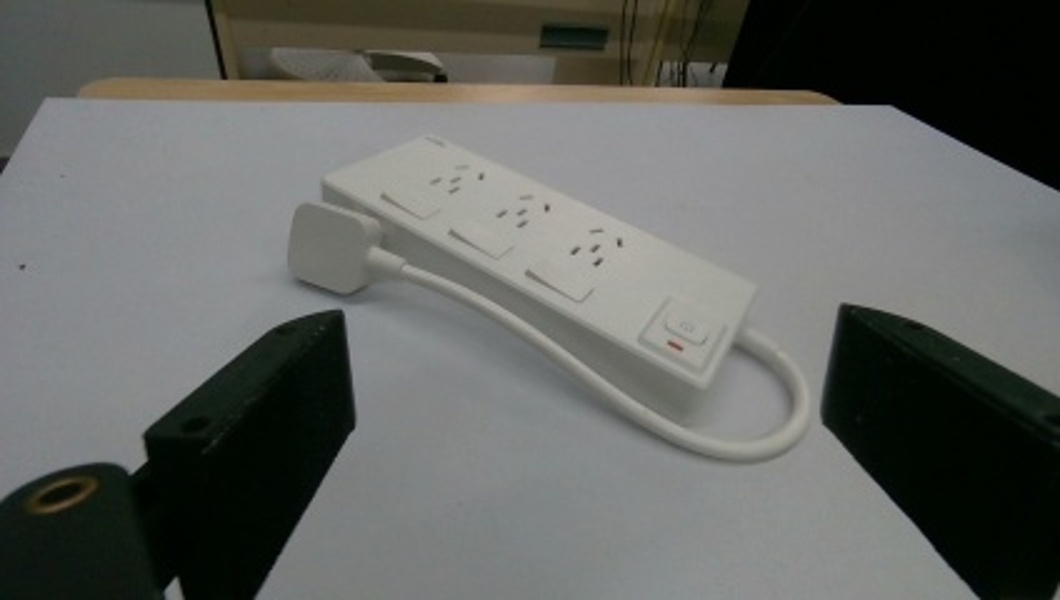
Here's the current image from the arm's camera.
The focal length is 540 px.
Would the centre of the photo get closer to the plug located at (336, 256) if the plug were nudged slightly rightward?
yes
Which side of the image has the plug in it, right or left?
left
